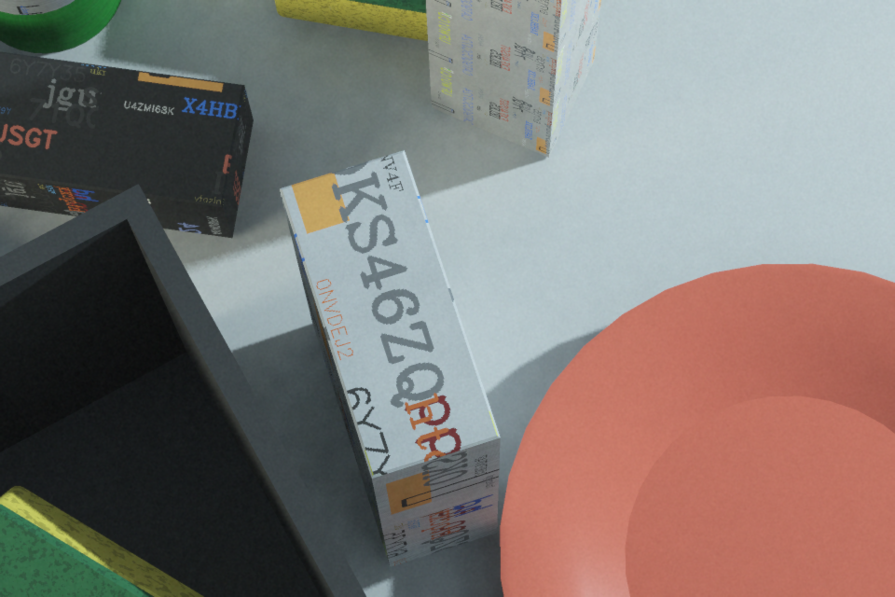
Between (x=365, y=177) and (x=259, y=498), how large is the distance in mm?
181

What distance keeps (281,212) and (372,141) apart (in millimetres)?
44

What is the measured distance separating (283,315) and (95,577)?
0.201 m

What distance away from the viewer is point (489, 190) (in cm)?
97.0

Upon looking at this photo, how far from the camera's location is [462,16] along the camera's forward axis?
0.872 m

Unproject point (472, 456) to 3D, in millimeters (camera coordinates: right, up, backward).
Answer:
(8, -48, -792)

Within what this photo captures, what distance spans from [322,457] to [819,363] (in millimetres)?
183

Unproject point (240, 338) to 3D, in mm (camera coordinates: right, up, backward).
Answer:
(-76, -15, -956)

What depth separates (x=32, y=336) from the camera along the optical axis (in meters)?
0.844

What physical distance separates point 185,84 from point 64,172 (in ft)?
0.177

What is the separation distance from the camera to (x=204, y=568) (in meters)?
0.931

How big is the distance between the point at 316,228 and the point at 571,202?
0.636ft

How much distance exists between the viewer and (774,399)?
37.15 inches

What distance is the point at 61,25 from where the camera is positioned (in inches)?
37.94

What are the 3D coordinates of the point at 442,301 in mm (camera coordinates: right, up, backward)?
(-2, -1, -789)

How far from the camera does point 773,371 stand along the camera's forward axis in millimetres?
943

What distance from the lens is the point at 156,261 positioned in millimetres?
787

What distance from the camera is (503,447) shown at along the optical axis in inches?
37.18
